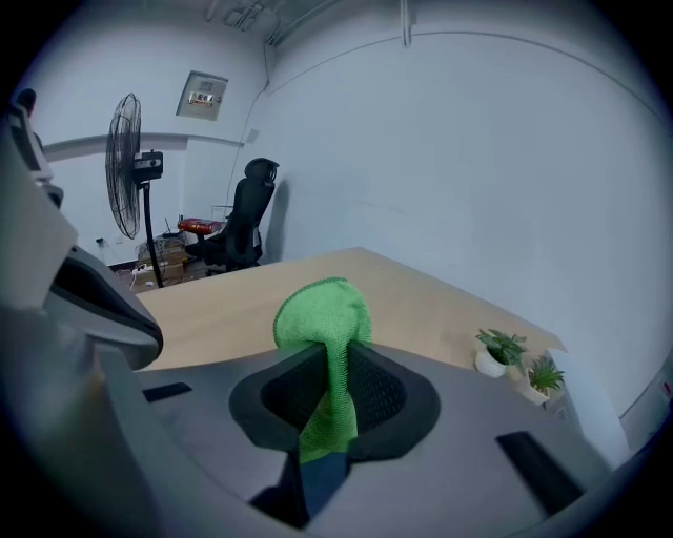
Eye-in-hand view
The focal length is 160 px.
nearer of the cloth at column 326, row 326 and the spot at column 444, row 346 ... cloth at column 326, row 326
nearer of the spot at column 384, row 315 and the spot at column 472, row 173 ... spot at column 384, row 315
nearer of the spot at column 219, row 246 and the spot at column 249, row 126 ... spot at column 219, row 246
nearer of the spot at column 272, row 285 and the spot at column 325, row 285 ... spot at column 325, row 285
